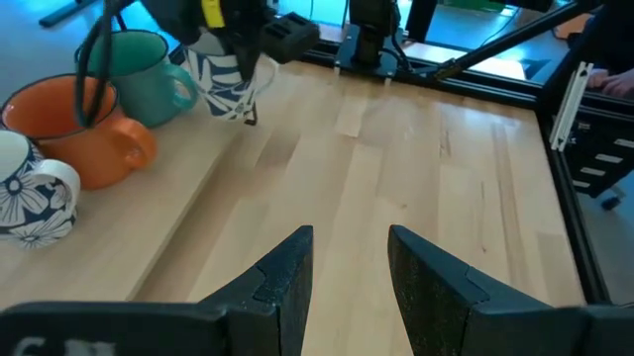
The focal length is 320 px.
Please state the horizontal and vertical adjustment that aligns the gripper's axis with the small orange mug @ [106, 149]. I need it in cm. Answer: Left 25.3 cm and down 3.4 cm.
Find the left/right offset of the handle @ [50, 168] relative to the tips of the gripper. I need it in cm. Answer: Left 25.8 cm.
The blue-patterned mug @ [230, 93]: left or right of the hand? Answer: Left.
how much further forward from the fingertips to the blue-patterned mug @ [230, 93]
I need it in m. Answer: About 0.319 m.
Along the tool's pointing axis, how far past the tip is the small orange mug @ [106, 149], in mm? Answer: About 253 mm.
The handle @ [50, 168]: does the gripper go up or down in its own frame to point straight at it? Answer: Down.
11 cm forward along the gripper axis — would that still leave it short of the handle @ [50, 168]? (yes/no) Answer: Yes.
